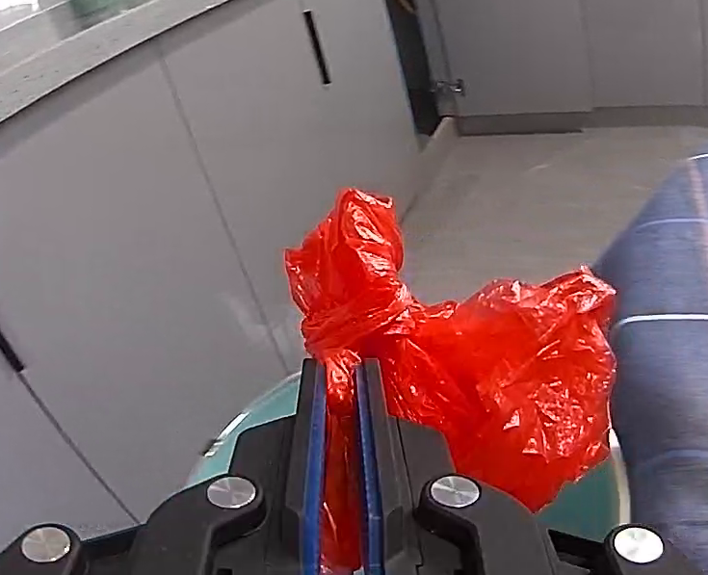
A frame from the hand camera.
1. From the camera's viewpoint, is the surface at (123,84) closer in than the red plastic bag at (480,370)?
nope
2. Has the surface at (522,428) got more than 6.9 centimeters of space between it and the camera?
yep
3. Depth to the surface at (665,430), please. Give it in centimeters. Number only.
23.0
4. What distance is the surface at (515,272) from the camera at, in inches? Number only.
52.7
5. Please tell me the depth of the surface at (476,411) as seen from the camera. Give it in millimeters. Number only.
119
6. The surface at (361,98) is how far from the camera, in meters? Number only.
1.247
